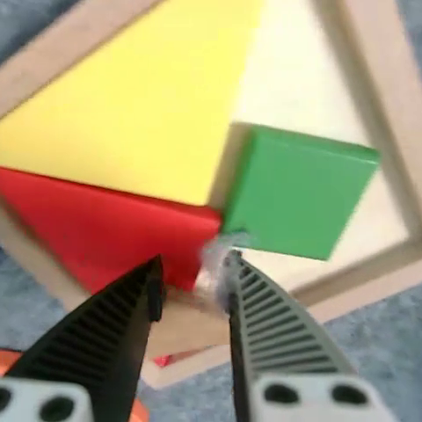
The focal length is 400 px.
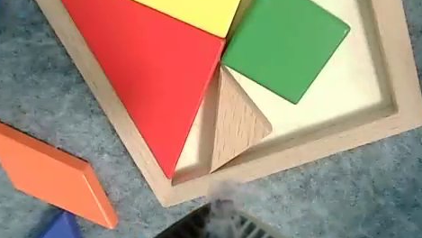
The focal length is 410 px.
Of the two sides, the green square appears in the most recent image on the right.
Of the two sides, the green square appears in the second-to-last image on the right.
